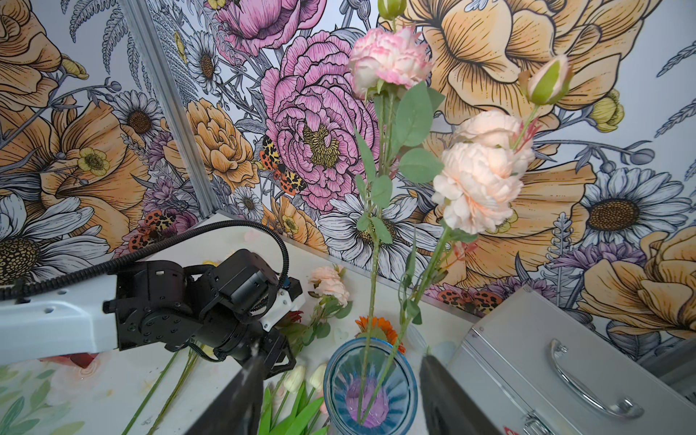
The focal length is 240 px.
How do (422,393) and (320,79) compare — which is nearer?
(422,393)

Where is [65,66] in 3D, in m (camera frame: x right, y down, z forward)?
(-0.559, -0.306, 0.494)

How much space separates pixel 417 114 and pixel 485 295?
0.48 metres

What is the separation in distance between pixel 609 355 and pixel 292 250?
2.114 ft

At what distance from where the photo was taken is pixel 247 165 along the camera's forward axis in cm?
68.6

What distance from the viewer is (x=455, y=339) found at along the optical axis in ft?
1.72

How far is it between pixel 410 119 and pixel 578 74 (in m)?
0.27

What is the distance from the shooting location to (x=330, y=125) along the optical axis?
50.3 cm

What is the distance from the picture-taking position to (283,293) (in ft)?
1.29

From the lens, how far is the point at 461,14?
32.9cm

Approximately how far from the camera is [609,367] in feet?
1.08

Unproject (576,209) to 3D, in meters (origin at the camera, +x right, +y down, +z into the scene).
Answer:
(0.371, -0.027, 0.384)

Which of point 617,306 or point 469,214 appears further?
point 617,306

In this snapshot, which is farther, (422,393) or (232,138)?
(232,138)

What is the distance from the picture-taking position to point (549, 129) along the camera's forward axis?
1.149 feet

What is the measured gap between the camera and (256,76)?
52.3 centimetres

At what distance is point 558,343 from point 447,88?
389mm
